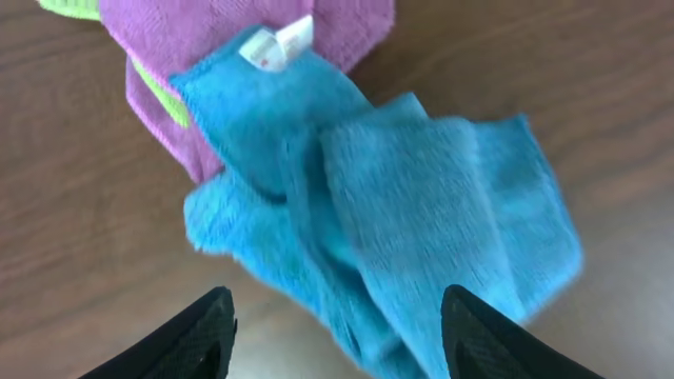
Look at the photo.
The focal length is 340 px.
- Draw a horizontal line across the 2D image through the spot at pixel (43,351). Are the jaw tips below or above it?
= Above.
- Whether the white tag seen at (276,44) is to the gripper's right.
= No.
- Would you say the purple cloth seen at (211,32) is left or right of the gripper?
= left
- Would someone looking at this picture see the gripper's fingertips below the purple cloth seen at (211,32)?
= Yes.
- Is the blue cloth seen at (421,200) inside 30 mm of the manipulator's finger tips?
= No.
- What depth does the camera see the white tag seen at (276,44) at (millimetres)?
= 140
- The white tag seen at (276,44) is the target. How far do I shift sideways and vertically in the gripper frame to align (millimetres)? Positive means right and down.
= (-24, -66)
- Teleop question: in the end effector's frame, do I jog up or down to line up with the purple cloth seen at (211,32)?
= up
